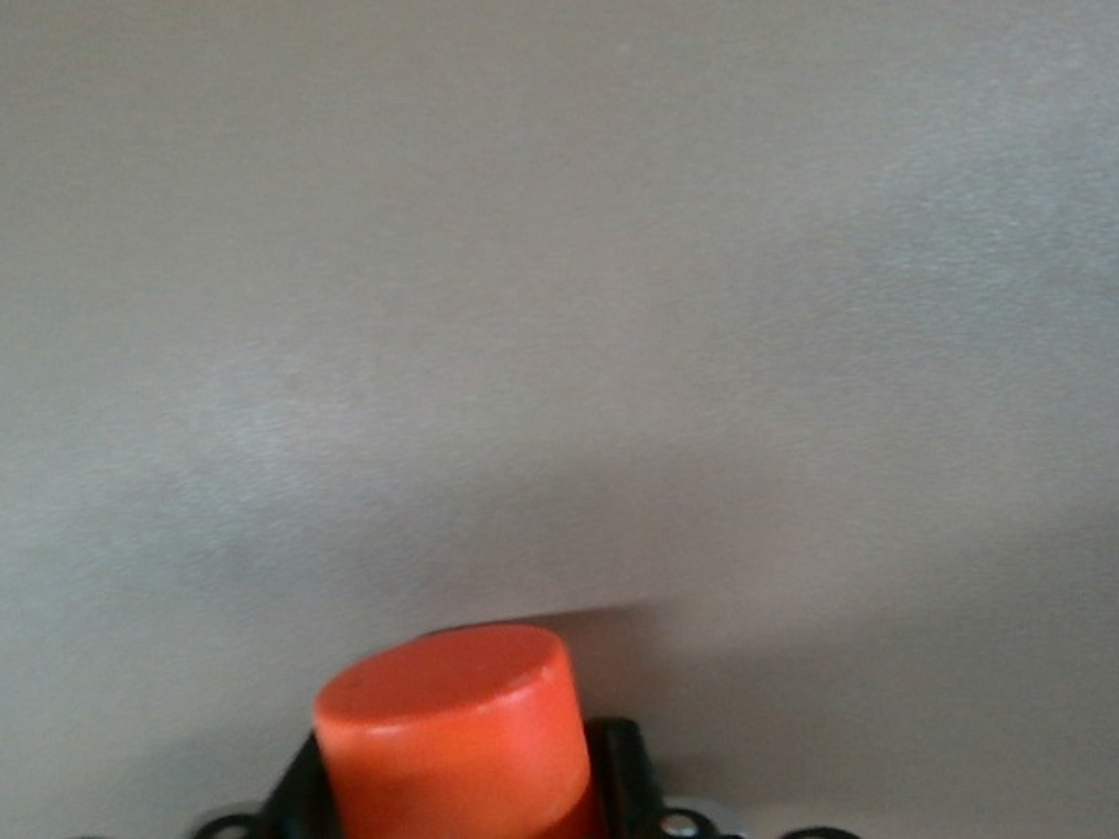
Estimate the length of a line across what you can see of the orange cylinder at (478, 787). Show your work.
Real size ≈ 4.3 cm
Opposite edges: (340, 815), (589, 766)
Size in pixels = √((589 − 340)² + (815 − 766)²) = 254 px
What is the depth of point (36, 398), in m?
0.170
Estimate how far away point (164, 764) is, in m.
0.175
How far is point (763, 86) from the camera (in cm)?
13.1
